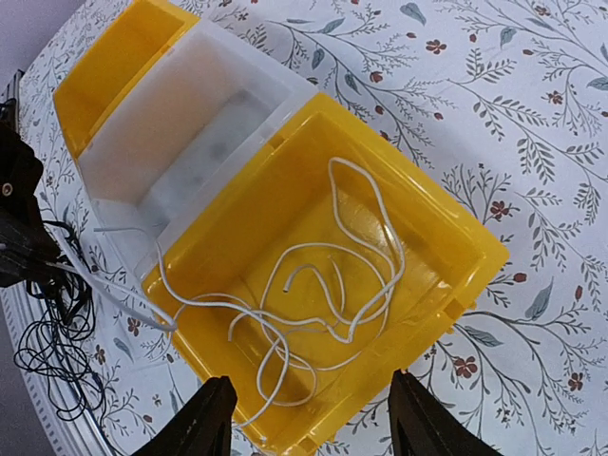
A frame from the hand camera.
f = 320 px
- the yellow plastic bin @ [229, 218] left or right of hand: left
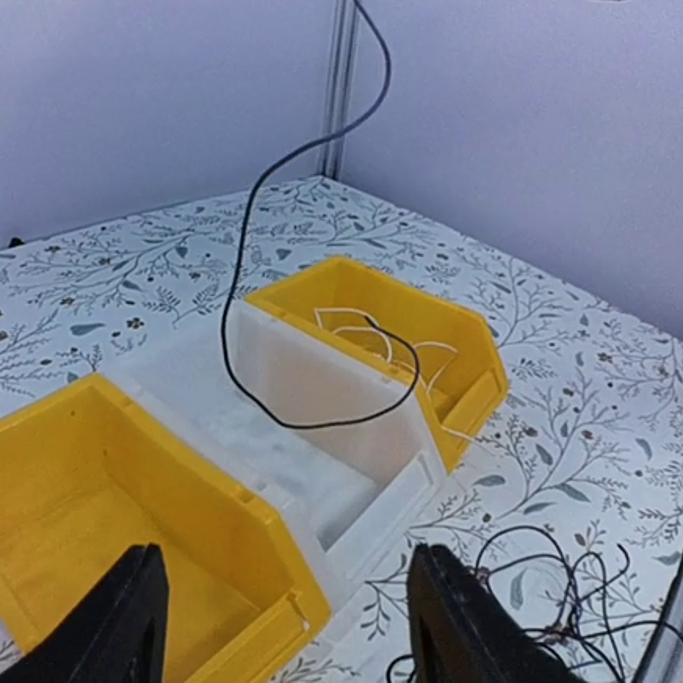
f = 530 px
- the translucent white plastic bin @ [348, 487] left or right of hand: right
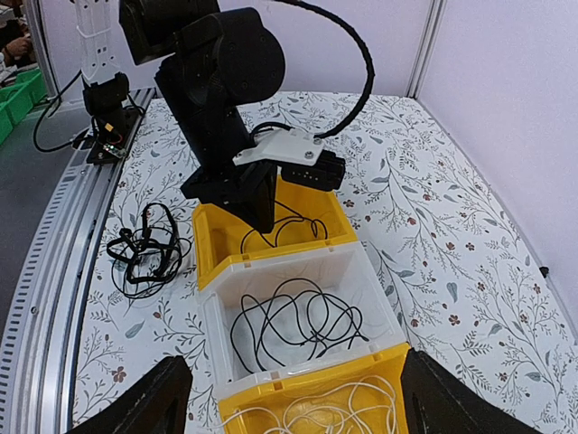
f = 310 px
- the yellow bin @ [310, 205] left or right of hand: right
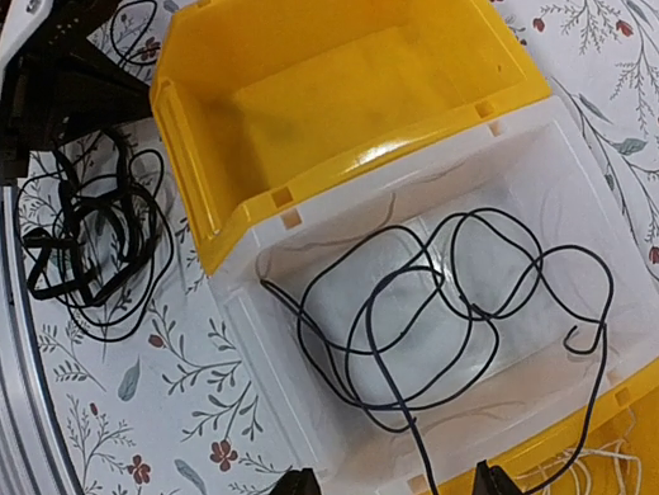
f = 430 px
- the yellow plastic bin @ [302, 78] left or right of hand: left
